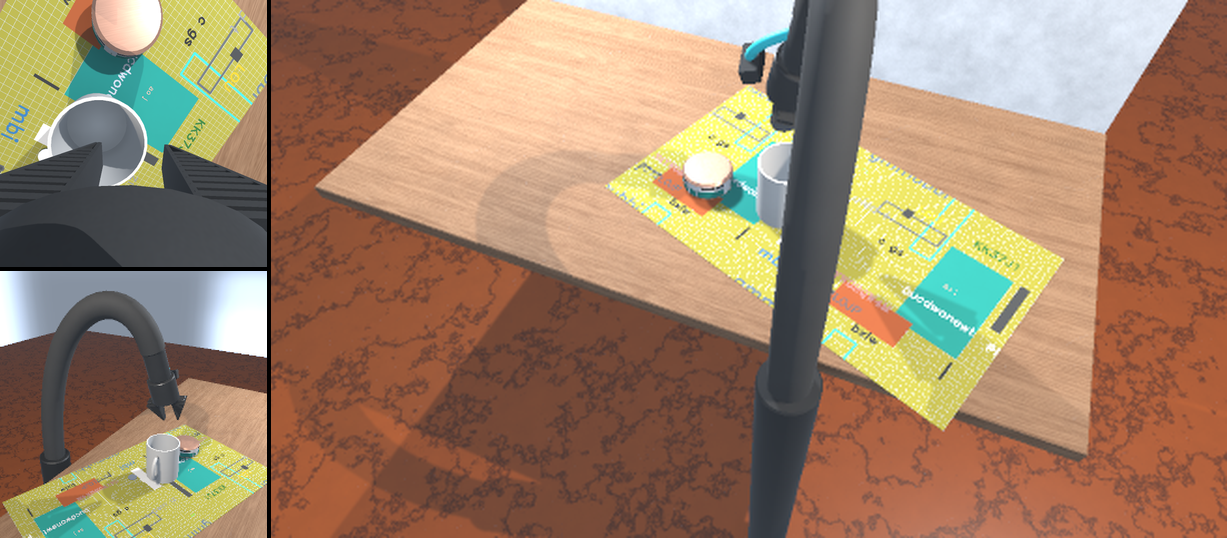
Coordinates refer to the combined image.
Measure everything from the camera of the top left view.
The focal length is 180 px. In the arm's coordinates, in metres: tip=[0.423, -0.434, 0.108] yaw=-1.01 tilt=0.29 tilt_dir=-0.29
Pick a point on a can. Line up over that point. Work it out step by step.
Can: pixel (127, 25)
Where the gripper would land: (108, 114)
Error right in the image ≈ 0.019 m
Error up in the image ≈ 0.107 m
Image right, in the arm's axes = (cos(yaw), sin(yaw)) = (cos(-1.01), sin(-1.01)) = (0.532, -0.847)
Image up, in the arm's axes = (-sin(yaw), cos(yaw)) = (0.847, 0.532)
Move = error right × image right + error up × image up = 0.019 × (0.532, -0.847) + 0.107 × (0.847, 0.532) = (0.101, 0.041) m
Goal = tip + move = (0.423, -0.434) + (0.101, 0.041) = (0.524, -0.393) m
Length of the move = √(0.101² + 0.041²) = 0.109 m
Lined up before the move (within 0.02 m)? 0.109 ≥ 0.02, so no
